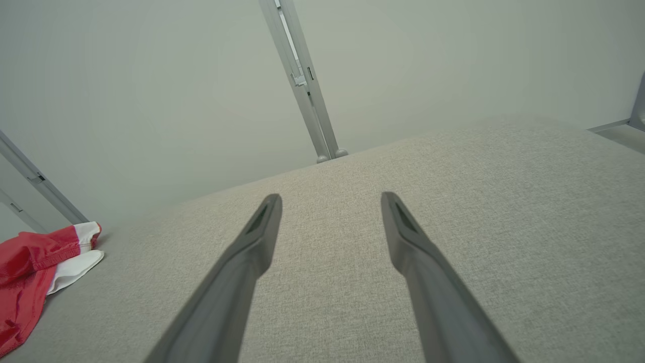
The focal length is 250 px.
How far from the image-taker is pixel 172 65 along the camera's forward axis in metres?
0.673

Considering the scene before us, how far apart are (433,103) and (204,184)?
786 mm

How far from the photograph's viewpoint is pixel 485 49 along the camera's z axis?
65.2 centimetres

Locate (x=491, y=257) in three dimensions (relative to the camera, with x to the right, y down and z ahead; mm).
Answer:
(147, 67, 216)

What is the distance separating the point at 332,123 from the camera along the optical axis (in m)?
0.760

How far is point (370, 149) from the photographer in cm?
48.1

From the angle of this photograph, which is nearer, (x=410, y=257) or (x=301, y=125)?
(x=410, y=257)

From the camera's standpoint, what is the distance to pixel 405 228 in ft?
0.287

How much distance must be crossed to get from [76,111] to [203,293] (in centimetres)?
101.8

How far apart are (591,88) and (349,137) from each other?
71.8cm

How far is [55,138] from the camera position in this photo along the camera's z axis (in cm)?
78.0

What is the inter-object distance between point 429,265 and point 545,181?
0.290 m

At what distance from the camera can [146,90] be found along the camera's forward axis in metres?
0.707

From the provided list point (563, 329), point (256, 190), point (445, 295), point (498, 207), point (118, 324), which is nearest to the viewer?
point (445, 295)

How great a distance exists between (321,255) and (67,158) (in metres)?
1.037

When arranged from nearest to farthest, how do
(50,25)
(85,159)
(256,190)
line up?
1. (256,190)
2. (50,25)
3. (85,159)

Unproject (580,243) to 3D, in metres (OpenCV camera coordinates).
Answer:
(0.216, 0.053, 0.202)

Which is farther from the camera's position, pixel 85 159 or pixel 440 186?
pixel 85 159

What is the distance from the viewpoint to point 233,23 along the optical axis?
0.624 metres

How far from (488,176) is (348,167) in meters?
0.203

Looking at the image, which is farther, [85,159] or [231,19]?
[85,159]

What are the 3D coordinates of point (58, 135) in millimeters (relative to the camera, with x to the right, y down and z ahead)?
(-860, -147, 774)

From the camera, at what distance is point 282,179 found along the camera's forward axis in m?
0.467
